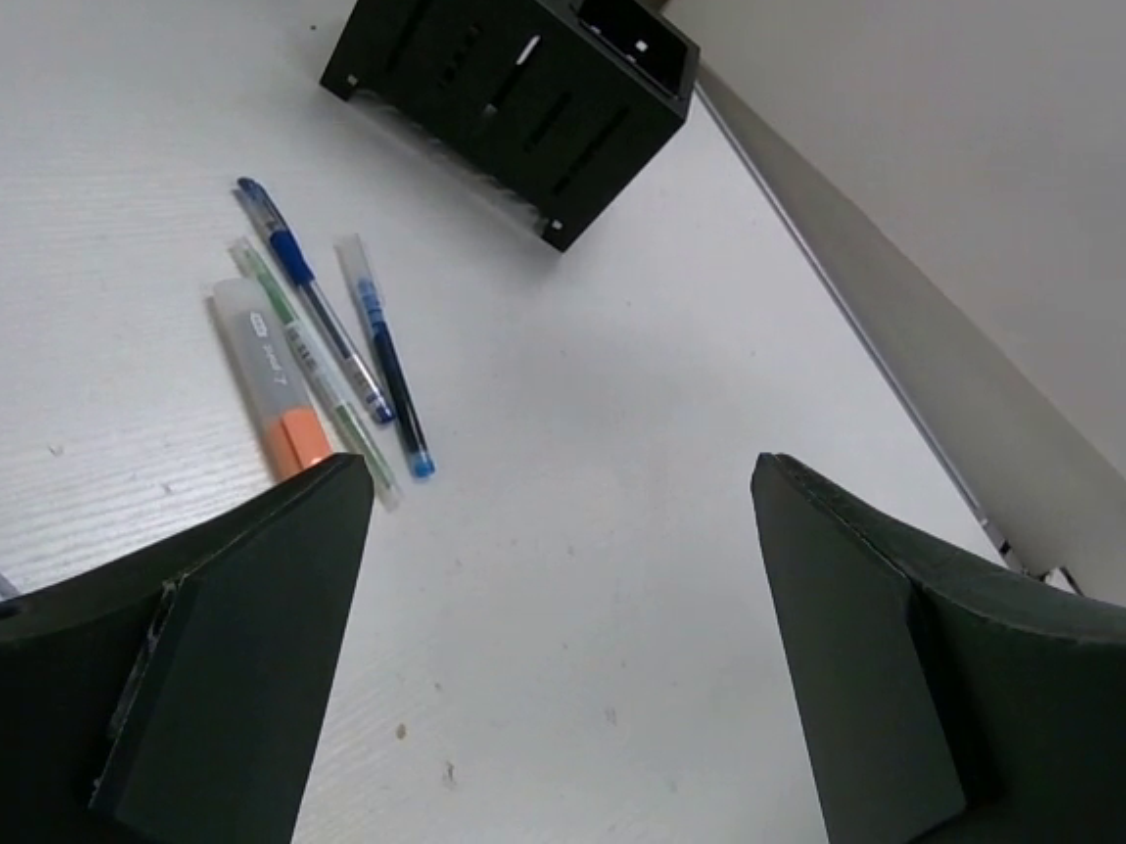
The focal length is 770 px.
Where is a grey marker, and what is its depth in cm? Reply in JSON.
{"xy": [271, 371], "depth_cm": 34.6}
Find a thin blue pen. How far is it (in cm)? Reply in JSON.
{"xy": [386, 357], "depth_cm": 38.9}
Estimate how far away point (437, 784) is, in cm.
30.5
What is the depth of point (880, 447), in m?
0.66
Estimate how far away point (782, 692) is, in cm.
44.0
